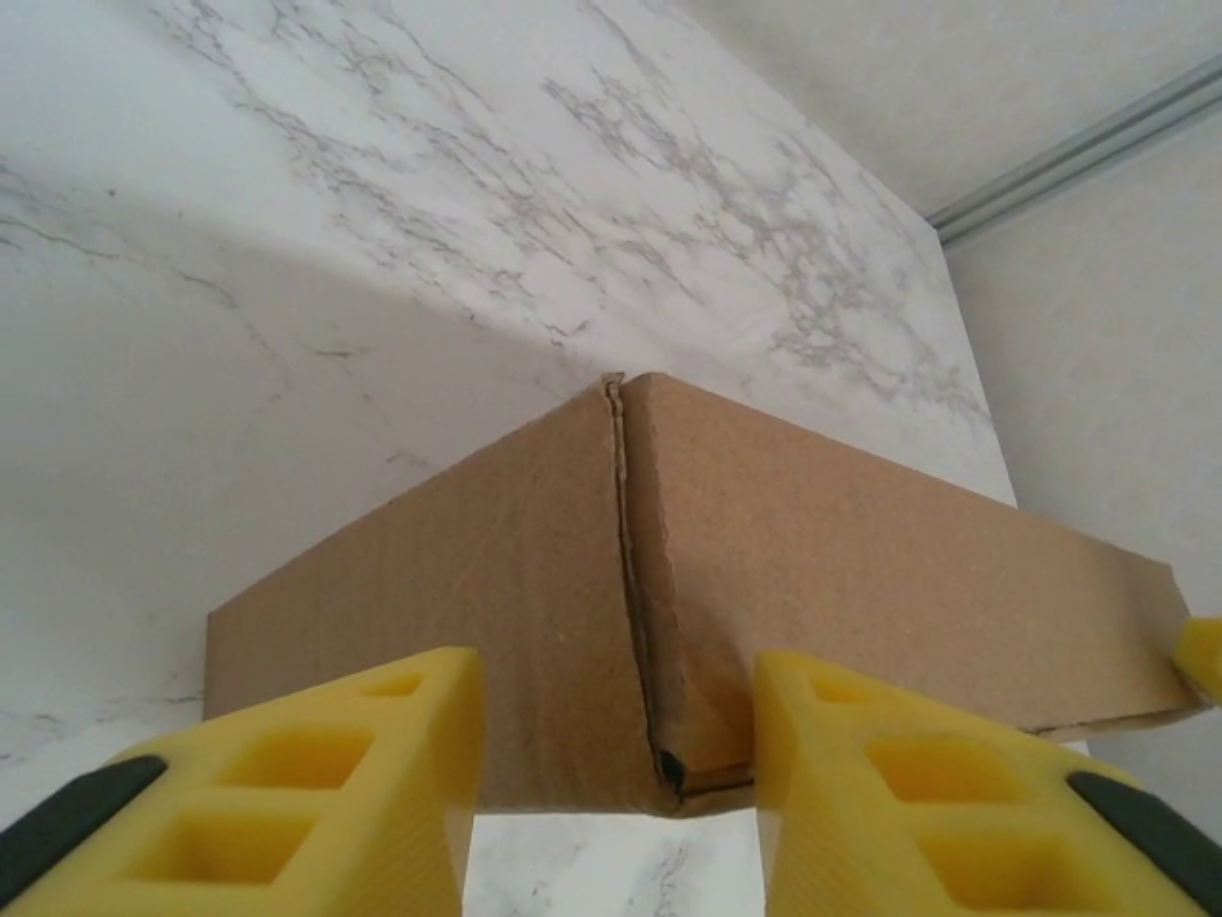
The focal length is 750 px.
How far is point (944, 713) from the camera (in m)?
0.074
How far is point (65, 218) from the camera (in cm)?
20.5
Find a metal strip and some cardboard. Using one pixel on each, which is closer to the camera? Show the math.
Metal strip: at (1190, 96), depth ≈ 68.5 cm
Cardboard: at (659, 533), depth ≈ 9.3 cm
Compare the depths: 9.3 < 68.5
Answer: cardboard
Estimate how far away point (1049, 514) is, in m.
0.714
